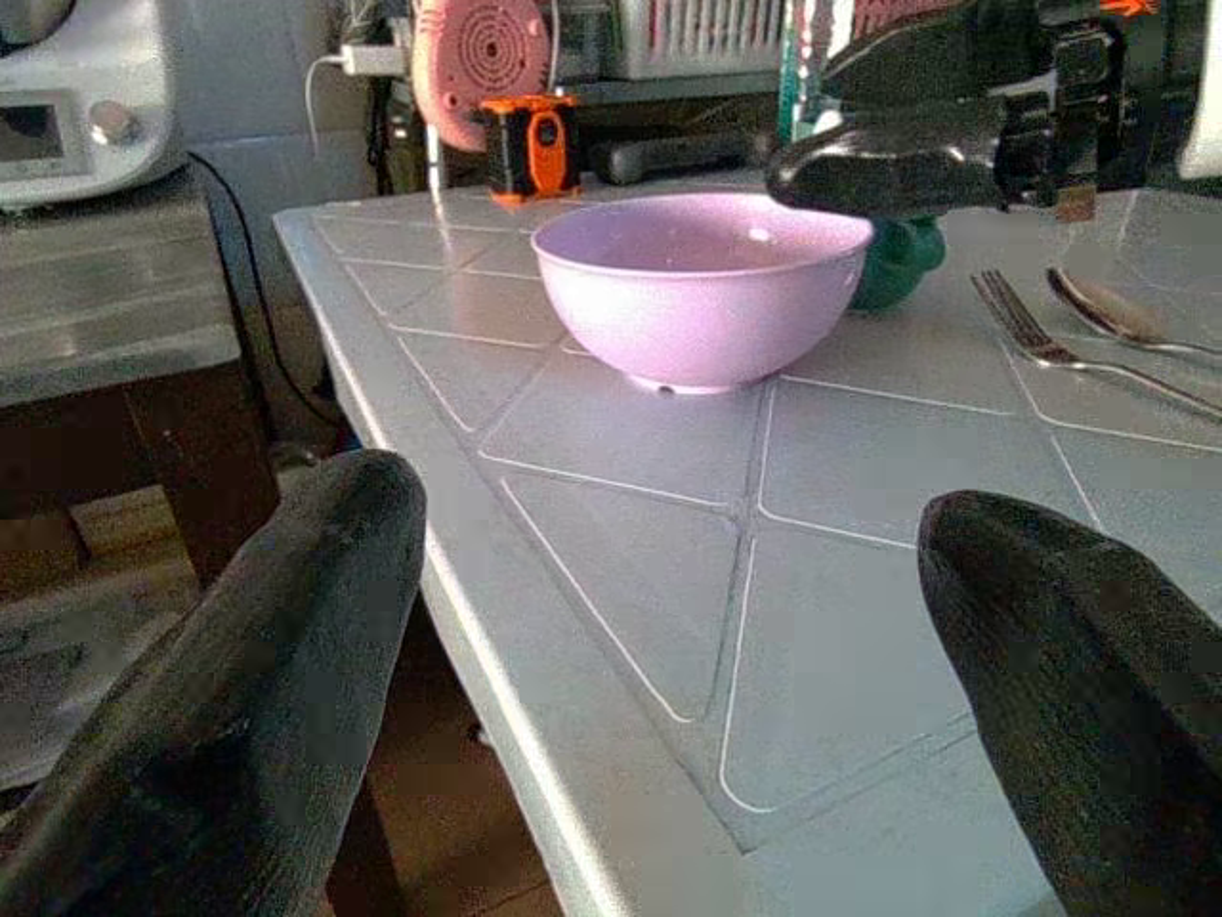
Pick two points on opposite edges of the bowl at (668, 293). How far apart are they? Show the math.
Actual size: about 11.8 cm
Edge pixels: (553, 300), (856, 284)
Size in pixels = sqrt((856 - 553)^2 + (300 - 284)^2) = 303 px
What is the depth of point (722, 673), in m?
0.192
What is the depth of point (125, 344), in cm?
40.7
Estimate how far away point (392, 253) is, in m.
0.556
